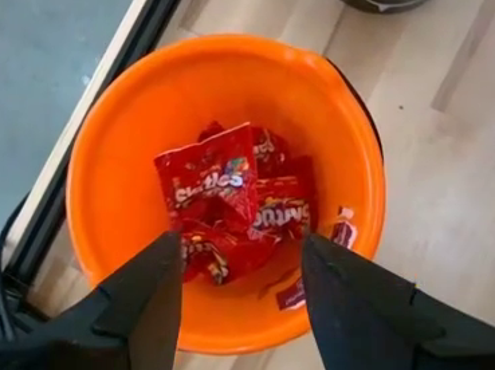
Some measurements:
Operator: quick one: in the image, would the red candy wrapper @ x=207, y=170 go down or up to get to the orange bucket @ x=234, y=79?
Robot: up
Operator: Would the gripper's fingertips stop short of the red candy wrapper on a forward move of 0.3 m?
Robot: no
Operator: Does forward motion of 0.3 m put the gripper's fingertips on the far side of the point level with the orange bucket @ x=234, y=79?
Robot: yes
